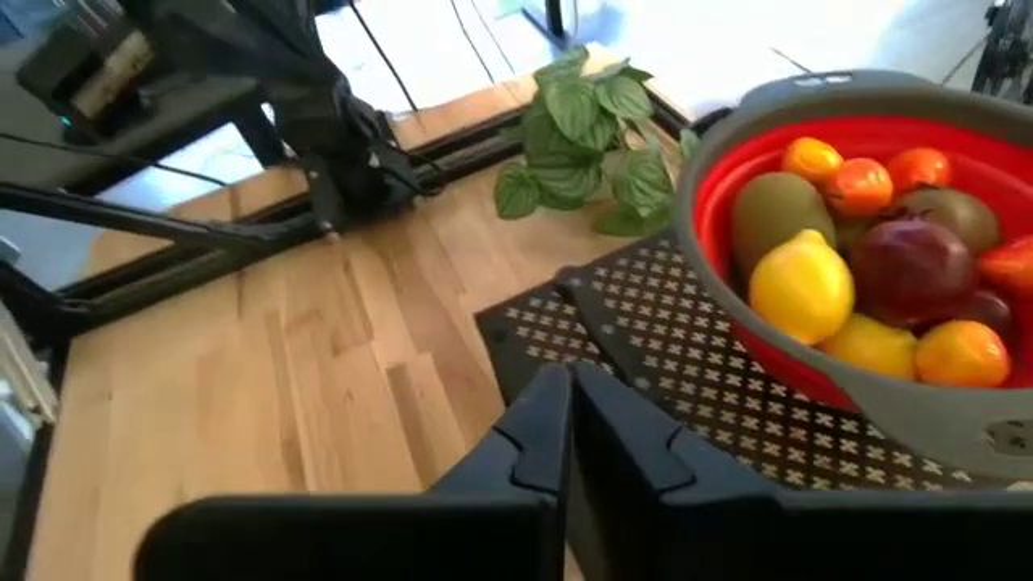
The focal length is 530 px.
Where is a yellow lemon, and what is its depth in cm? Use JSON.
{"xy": [801, 286], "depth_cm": 23.3}
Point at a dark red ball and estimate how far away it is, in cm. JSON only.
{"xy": [907, 257], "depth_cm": 22.1}
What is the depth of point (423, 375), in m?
0.479
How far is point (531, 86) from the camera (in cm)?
75.1
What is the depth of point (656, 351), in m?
0.297
